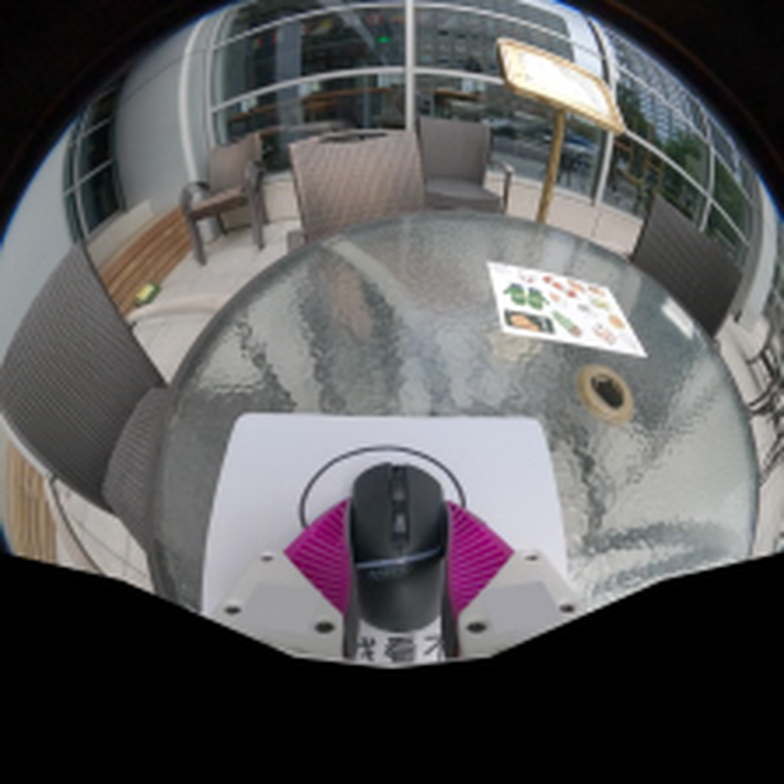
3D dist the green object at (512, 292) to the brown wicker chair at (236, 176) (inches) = 106
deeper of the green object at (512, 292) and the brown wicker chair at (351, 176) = brown wicker chair
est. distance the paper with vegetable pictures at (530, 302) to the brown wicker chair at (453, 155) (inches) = 82
